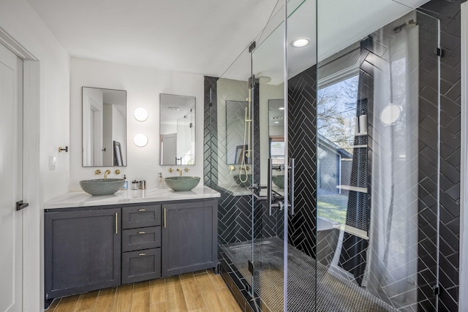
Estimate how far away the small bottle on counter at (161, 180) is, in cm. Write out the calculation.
Opposite edges: (161, 172), (161, 188)
True span ≈ 20.2 cm
Span in the image = 188 − 172 = 16 px
Focal length ≈ 220 px
Depth = focal length × true span / span in the image = 220 × 20.2 / 16 = 277.8 cm
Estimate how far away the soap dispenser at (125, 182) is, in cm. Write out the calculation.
Opposite edges: (125, 174), (123, 189)
True span ≈ 18.9 cm
Span in the image = √((125 − 123)² + (189 − 174)²) = 15 px
Depth = focal length × true span / span in the image = 220 × 18.9 / 15 = 277.2 cm
